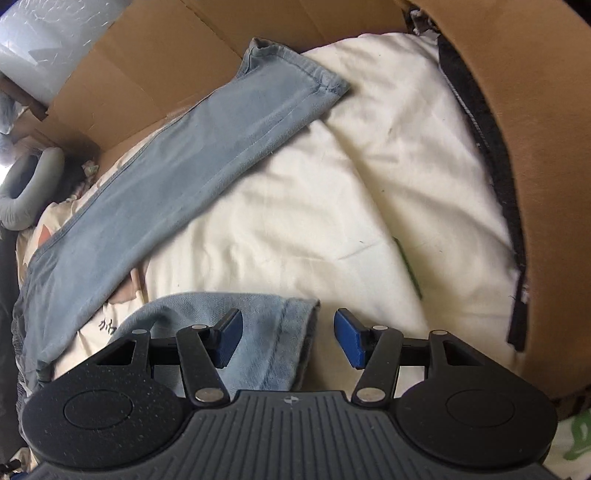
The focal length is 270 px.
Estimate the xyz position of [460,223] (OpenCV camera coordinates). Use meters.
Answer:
(0.102, -0.018, 0.147)

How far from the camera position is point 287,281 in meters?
0.19

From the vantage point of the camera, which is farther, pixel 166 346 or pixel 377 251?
pixel 377 251

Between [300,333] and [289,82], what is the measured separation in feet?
0.84

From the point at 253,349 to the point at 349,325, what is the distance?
59mm

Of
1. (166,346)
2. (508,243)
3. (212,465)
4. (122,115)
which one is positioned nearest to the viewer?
(212,465)

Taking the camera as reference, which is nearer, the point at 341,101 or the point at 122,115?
the point at 341,101

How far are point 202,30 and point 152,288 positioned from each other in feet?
1.10

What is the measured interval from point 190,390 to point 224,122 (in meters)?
0.30

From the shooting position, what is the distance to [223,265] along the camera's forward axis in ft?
0.71

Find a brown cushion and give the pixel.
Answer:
(536,148)

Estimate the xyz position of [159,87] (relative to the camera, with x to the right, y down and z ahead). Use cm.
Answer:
(-23.6, -29.0, 37.4)

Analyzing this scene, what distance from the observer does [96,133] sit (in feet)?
1.68

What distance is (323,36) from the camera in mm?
261

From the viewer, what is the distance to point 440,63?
170 millimetres

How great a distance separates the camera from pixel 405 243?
0.16 m

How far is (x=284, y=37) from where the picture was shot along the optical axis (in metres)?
0.27

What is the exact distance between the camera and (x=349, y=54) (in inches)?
8.90
